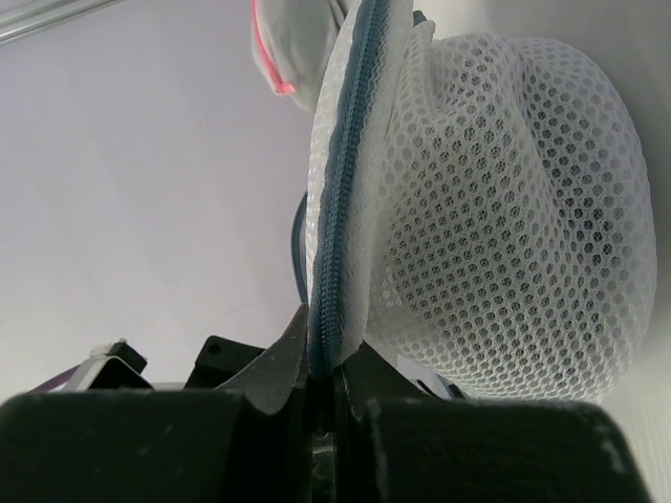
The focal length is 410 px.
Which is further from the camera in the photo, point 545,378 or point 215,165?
point 215,165

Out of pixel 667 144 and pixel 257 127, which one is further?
pixel 257 127

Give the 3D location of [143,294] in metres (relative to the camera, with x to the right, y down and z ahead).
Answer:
(-0.360, 0.075, 0.765)

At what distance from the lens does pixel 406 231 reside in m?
0.126

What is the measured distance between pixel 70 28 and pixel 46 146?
0.195m

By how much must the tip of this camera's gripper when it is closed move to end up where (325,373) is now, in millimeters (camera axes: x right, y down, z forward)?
(2, 5, -61)

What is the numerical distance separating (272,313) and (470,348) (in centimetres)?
68.6

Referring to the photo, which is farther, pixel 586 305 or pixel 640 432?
pixel 640 432

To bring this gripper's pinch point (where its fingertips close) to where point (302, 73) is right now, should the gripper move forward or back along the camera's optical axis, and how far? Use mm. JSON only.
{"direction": "forward", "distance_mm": 310}

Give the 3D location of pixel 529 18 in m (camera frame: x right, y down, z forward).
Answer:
(0.073, -0.089, 0.153)

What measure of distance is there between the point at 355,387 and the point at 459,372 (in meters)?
0.074

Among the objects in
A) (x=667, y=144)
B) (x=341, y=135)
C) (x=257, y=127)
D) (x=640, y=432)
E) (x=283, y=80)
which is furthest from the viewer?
(x=257, y=127)

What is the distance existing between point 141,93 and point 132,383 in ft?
1.969

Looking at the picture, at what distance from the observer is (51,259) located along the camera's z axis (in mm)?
736

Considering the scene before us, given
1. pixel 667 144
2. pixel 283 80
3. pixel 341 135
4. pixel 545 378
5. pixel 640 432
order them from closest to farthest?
pixel 341 135
pixel 667 144
pixel 545 378
pixel 640 432
pixel 283 80

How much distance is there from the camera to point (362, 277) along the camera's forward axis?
9.6 cm

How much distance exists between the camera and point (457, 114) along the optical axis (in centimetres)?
11.6

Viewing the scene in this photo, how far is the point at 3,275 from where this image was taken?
735 mm

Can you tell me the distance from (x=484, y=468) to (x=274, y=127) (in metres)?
0.734

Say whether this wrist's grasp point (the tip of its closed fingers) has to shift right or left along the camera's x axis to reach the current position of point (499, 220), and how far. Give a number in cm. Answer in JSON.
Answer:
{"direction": "right", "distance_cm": 5.4}

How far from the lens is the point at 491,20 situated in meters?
0.180

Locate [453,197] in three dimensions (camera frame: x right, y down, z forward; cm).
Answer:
(3.5, -1.7, 12.3)

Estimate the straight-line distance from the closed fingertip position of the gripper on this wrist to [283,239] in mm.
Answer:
622

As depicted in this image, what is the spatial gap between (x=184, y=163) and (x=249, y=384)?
28.02 inches

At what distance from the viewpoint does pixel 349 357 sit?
9.3cm

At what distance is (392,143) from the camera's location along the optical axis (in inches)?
4.48

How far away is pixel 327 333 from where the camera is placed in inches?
3.71
